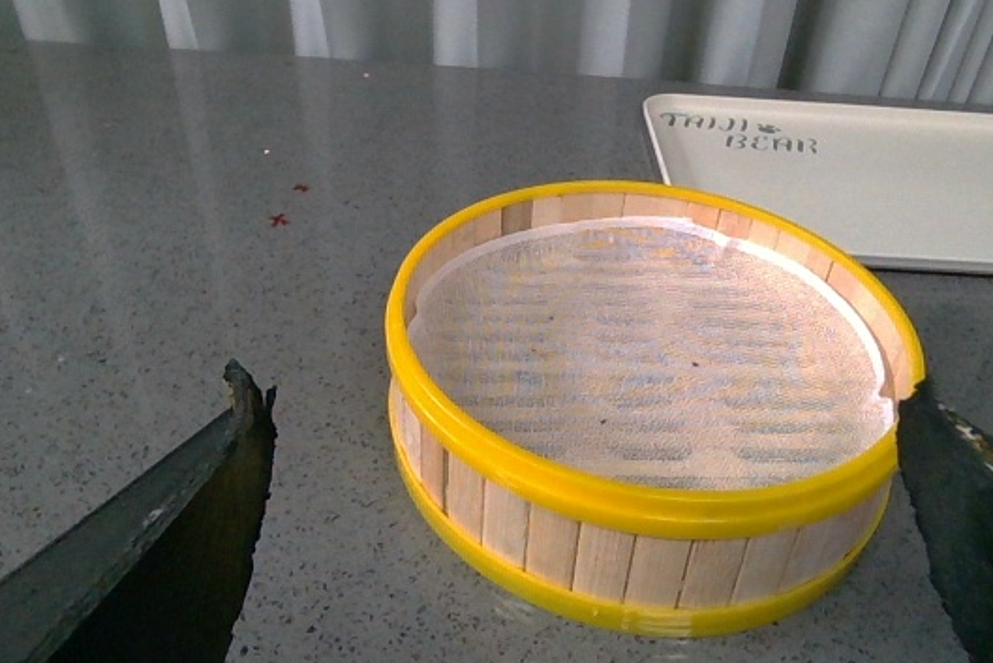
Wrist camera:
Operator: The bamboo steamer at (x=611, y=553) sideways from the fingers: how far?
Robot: 0.023 m right
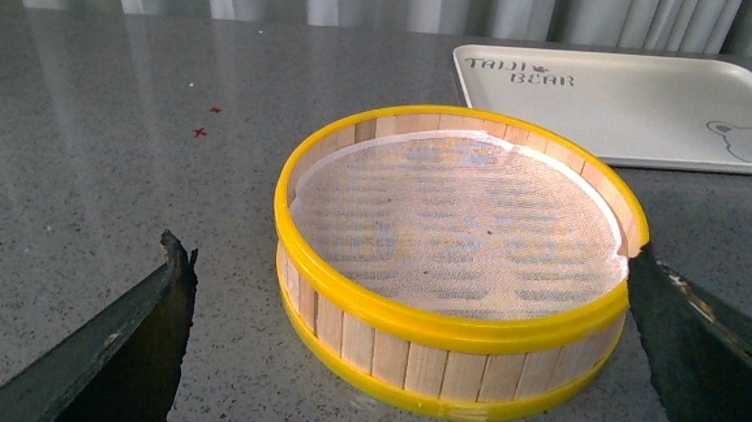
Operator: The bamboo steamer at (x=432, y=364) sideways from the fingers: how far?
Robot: 0.024 m right
